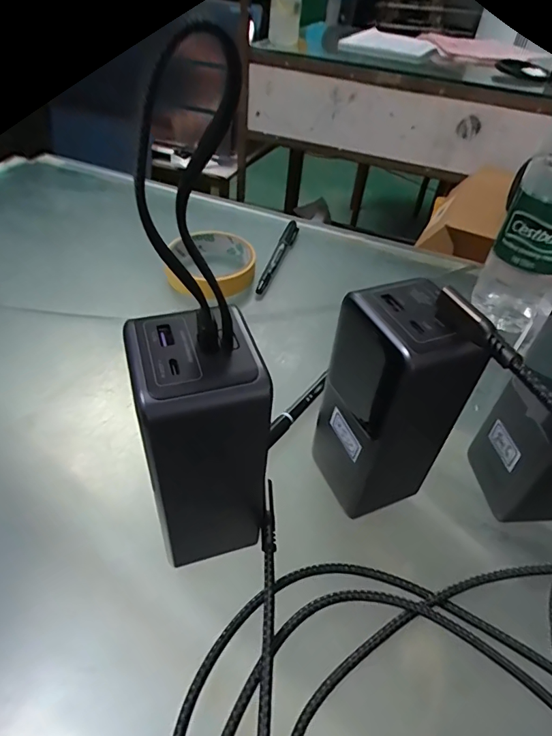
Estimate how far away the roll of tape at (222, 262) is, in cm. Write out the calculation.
Edge pixels: (164, 269), (255, 269)
Real size across the line of sight: about 8.6 cm
Size in the image = 255 - 164 = 91 px
Focal length: about 460 px
Depth = focal length * real size / size in the image = 460 * 8.6 / 91 = 43.5 cm
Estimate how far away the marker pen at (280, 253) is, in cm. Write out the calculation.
Edge pixels: (296, 221), (259, 295)
Real size across the line of sight: about 8.3 cm
Size in the image = sqrt((296 - 259)^2 + (295 - 221)^2) = 83 px
Depth = focal length * real size / size in the image = 460 * 8.3 / 83 = 46.0 cm
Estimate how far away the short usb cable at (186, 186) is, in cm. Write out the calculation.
Edge pixels: (213, 23), (203, 352)
Real size across the line of sight: about 9.9 cm
Size in the image = sqrt((213 - 203)^2 + (352 - 23)^2) = 329 px
Depth = focal length * real size / size in the image = 460 * 9.9 / 329 = 13.8 cm
